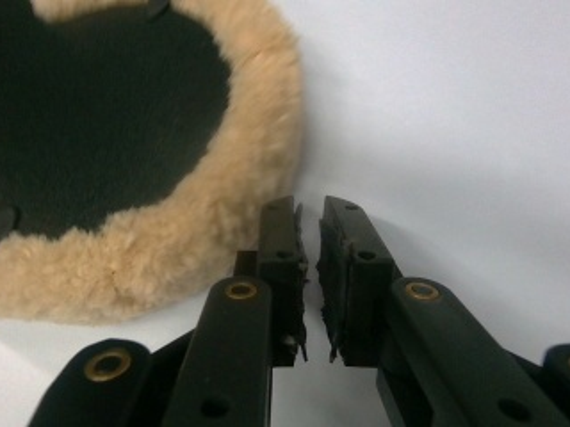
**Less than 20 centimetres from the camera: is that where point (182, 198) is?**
Yes

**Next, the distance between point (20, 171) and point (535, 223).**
Around 15.2 centimetres

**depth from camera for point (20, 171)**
Around 10.8 centimetres

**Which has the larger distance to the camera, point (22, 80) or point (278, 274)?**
Point (22, 80)

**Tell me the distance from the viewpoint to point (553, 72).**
Around 13.8 centimetres

